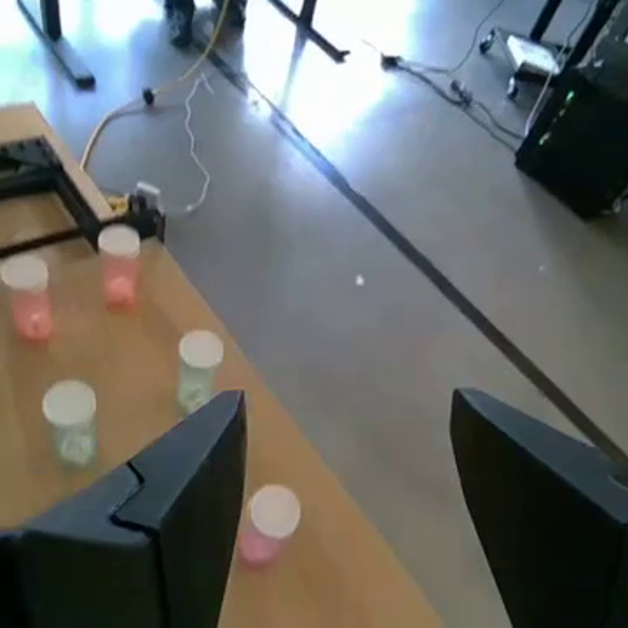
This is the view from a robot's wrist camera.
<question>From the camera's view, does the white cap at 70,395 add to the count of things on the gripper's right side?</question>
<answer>no</answer>
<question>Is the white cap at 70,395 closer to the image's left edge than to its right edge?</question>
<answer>yes</answer>
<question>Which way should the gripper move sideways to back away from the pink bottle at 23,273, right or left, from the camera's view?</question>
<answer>right</answer>
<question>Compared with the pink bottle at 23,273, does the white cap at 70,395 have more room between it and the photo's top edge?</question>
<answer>yes</answer>
